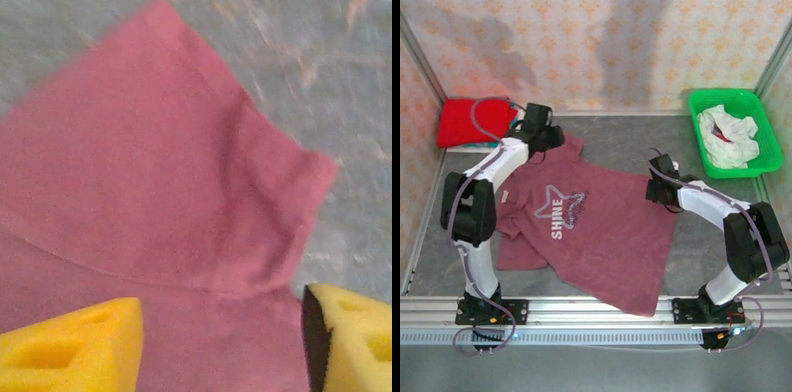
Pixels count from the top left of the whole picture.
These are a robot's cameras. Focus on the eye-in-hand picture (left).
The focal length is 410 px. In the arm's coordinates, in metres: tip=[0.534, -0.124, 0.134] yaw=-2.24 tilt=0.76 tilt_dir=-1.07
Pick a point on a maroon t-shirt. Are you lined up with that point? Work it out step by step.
Maroon t-shirt: at (129, 207)
Spot straight below the gripper: (140, 279)
Error right in the image ≈ -0.008 m
Error up in the image ≈ 0.037 m
Image right, in the arm's axes = (cos(yaw), sin(yaw)) = (cos(-2.24), sin(-2.24)) = (-0.620, -0.784)
Image up, in the arm's axes = (-sin(yaw), cos(yaw)) = (0.784, -0.620)
Move = error right × image right + error up × image up = -0.008 × (-0.620, -0.784) + 0.037 × (0.784, -0.620) = (0.034, -0.017) m
Goal = tip + move = (0.534, -0.124) + (0.034, -0.017) = (0.568, -0.141) m
Distance to move = √(0.034² + (-0.017)²) = 0.038 m
Lined up (within 0.02 m)? 0.038 ≥ 0.02, so no
